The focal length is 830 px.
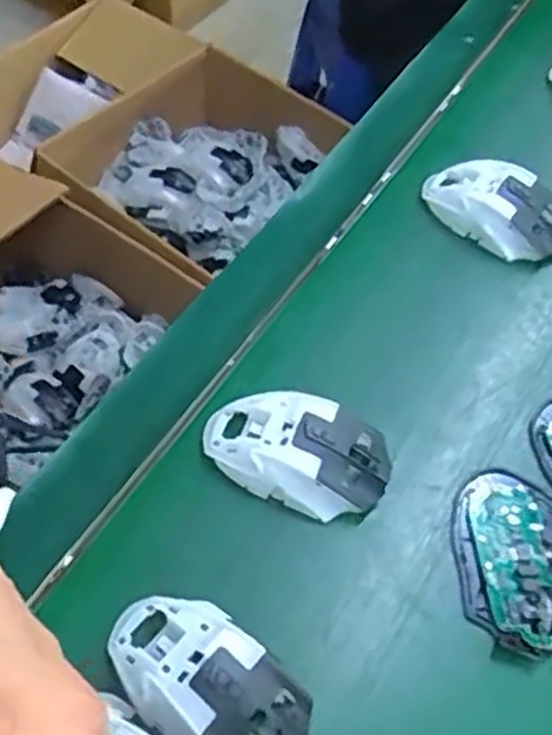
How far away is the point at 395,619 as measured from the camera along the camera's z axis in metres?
0.475

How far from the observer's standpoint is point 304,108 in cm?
126.3

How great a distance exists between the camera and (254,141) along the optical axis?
125.5 centimetres

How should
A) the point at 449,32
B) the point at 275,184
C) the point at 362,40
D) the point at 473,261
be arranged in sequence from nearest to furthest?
the point at 473,261, the point at 449,32, the point at 275,184, the point at 362,40

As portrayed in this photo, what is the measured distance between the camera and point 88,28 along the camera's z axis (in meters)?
1.747

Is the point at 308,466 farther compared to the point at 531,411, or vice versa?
the point at 531,411

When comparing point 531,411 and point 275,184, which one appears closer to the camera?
point 531,411

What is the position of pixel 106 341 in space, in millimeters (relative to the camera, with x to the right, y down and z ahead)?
(-223, -35, 1087)

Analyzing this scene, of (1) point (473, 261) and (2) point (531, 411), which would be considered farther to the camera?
(1) point (473, 261)

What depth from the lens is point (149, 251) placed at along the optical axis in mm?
1074

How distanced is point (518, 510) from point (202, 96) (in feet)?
3.487

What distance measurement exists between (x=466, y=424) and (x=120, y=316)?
655 mm

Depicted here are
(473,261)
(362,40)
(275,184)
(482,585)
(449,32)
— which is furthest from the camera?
(362,40)

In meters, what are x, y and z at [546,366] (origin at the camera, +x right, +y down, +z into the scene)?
(0.190, -0.001, 0.583)

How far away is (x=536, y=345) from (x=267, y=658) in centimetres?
30.4

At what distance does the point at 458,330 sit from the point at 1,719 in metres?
0.440

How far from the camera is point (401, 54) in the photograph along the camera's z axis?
1328 mm

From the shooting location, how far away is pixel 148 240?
1078mm

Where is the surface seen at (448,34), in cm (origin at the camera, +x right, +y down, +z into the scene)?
(16.8, -32.6, 80.9)

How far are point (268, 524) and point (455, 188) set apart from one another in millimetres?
312

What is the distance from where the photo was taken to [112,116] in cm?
155.0

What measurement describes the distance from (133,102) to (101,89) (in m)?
0.115

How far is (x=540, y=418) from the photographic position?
0.554 m
